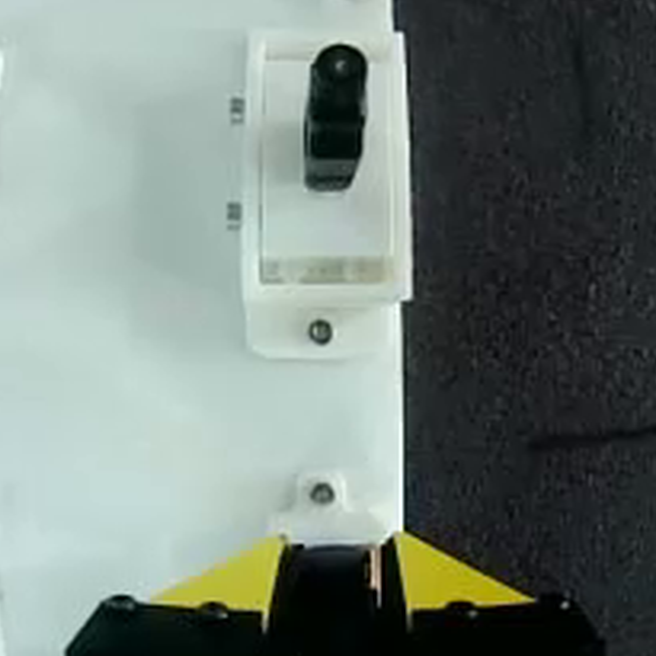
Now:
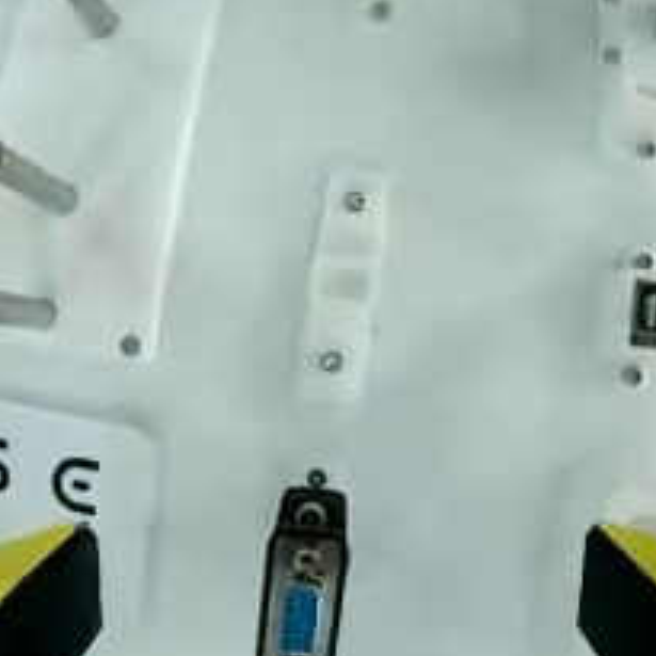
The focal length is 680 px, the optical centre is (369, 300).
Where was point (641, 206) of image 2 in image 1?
[319, 411]
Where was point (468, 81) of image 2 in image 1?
[64, 272]
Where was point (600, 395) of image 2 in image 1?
hidden
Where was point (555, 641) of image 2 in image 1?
out of view
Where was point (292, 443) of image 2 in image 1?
out of view
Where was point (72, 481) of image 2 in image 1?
out of view
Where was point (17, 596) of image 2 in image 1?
on the gripper
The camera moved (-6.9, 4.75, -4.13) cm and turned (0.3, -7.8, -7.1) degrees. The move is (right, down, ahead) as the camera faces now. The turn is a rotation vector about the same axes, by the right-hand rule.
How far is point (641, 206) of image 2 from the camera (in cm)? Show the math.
Same point in image 1: (319, 411)
Lens distortion: too large to triangulate
Estimated depth ≈ 17.3 cm
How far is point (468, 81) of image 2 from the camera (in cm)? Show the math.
Same point in image 1: (64, 272)
Lens distortion: too large to triangulate
Estimated depth ≈ 17.5 cm
